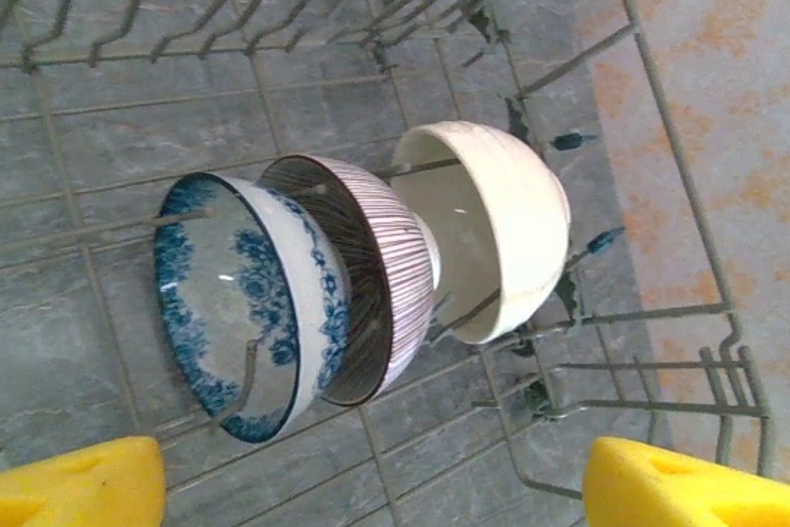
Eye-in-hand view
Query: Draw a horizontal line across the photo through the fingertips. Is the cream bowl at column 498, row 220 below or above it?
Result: In the photo, the cream bowl at column 498, row 220 is above the fingertips.
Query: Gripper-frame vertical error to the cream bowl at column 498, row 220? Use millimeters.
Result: Shift 21mm down.
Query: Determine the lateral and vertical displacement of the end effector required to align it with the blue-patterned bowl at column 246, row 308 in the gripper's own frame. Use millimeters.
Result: Move the gripper 66mm left and 81mm down.
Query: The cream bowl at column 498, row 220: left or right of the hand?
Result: Right, no doubt.
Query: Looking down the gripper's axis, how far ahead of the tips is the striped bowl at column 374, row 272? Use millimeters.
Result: Still 127mm.
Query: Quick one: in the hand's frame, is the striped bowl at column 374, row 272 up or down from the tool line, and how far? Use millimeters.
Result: Move the gripper 31mm down.
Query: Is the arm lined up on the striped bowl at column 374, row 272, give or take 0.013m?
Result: No.
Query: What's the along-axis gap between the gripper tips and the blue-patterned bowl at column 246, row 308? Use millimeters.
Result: 181mm from the fingertips.
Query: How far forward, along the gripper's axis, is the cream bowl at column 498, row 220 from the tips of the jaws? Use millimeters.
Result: 154mm along the approach axis.
